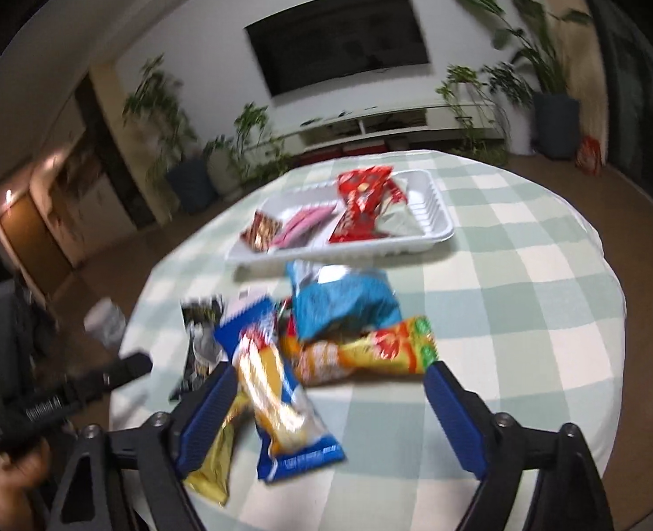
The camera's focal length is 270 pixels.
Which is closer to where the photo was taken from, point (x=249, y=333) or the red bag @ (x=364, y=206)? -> point (x=249, y=333)
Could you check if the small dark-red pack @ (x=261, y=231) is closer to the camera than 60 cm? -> Yes.
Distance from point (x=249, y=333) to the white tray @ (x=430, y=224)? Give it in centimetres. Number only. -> 24
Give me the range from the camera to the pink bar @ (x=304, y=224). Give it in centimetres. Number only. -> 35
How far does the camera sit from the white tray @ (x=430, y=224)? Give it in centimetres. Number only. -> 31
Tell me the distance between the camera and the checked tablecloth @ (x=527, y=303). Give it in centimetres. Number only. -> 18
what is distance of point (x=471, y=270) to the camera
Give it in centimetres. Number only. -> 24
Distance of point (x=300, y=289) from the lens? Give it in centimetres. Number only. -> 21
